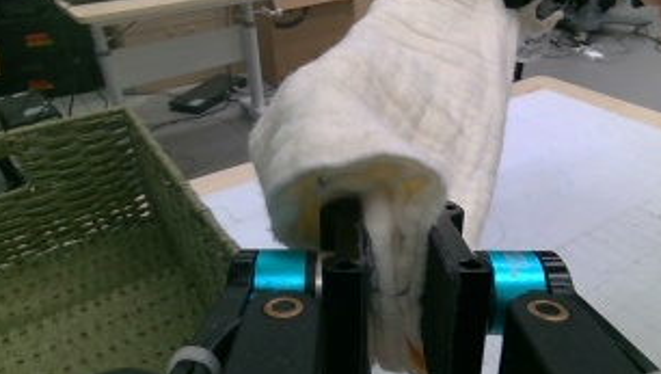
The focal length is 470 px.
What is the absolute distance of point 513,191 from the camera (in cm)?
49.0

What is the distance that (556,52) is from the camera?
9.743ft

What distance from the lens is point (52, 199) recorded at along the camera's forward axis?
40.1 cm

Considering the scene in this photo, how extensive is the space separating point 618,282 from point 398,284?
358 millimetres

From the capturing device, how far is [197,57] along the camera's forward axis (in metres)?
1.98

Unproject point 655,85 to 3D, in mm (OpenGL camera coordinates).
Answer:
(1726, 538, -2462)

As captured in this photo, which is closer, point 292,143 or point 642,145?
point 292,143

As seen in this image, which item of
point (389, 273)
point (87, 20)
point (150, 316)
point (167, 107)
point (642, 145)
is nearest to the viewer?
point (389, 273)

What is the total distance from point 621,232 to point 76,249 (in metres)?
0.50

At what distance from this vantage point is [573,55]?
290.6 centimetres

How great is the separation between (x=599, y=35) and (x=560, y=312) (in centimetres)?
383.8

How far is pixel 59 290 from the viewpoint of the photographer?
1.240 ft

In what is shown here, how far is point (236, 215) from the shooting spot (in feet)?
1.55

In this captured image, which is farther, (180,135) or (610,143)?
(180,135)

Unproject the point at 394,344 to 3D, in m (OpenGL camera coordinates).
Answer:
(0.014, -0.035, -0.101)

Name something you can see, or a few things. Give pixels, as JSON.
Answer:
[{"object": "cloth", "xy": [402, 137]}]

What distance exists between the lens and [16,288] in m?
0.38

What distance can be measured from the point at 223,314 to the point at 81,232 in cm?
40.7
